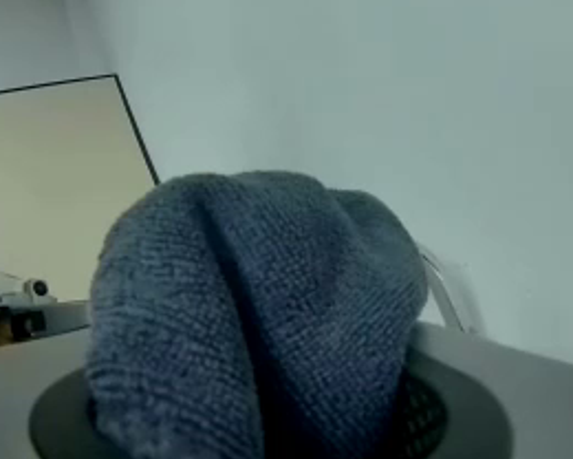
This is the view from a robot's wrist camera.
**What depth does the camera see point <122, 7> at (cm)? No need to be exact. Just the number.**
90

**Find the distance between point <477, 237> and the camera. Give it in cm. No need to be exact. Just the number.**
38

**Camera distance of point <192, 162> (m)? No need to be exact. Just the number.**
0.86

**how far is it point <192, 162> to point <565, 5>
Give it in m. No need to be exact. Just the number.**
0.83

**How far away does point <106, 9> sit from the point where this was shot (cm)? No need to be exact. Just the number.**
101

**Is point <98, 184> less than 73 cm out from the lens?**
No

